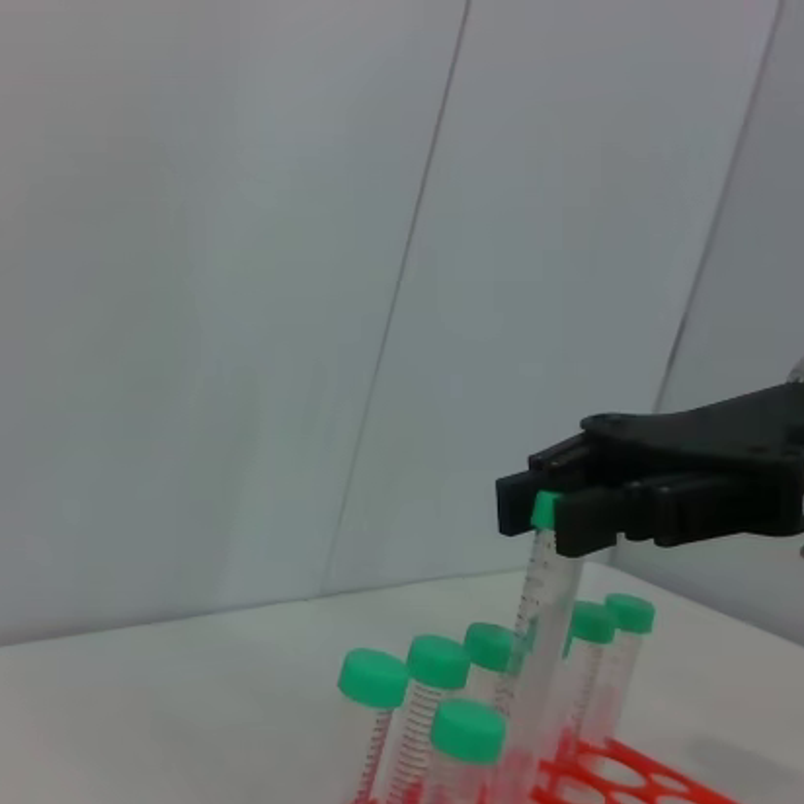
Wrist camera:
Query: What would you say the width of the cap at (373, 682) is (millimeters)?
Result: 21
